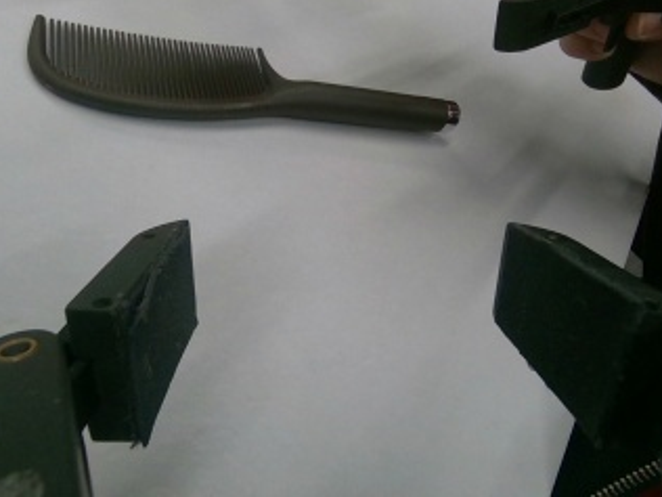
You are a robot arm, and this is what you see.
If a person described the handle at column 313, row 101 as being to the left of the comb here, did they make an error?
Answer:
Yes.
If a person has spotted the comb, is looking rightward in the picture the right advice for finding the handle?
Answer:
Yes.
